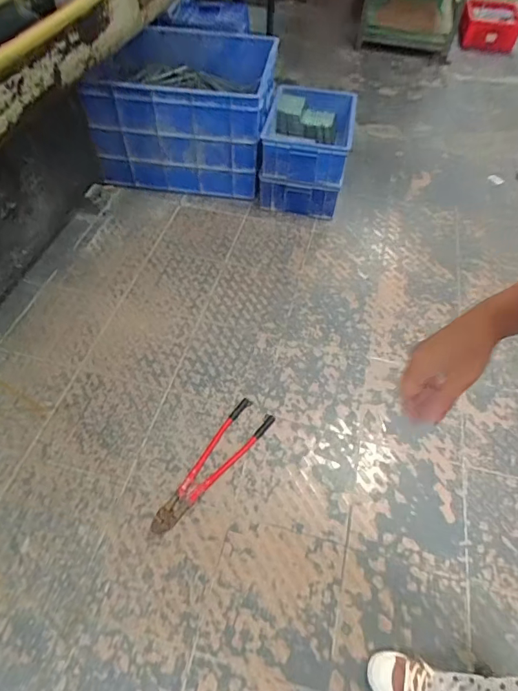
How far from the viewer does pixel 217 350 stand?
54.56 inches

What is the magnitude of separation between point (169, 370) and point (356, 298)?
740mm

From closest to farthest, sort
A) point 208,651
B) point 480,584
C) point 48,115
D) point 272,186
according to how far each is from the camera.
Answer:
point 208,651 < point 480,584 < point 48,115 < point 272,186

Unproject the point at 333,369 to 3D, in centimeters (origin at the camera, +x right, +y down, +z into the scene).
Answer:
(24.8, 8.1, 137.0)

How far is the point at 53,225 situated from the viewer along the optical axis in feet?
4.776

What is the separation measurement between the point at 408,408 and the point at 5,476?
3.655ft

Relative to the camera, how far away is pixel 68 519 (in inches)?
41.92

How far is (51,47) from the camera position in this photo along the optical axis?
37.41 inches

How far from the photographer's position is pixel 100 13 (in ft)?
3.503

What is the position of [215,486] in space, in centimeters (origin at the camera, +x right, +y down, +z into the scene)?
(-11.9, 38.5, 112.5)

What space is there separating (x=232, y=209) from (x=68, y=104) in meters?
0.691

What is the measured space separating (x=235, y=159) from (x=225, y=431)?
42.38 inches

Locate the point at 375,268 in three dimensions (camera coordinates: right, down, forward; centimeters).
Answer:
(46.9, -31.1, 165.8)

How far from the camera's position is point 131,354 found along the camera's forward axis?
4.472 feet

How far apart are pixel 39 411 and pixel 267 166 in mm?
1207

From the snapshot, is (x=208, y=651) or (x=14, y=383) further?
(x=14, y=383)

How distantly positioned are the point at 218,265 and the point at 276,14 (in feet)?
4.696

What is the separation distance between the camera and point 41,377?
4.238ft

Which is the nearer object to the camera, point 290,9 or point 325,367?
point 325,367

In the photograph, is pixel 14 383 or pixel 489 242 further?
pixel 489 242

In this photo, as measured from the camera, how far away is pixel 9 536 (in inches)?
40.60

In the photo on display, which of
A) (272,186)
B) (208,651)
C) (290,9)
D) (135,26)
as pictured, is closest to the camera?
(208,651)

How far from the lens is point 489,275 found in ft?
5.543
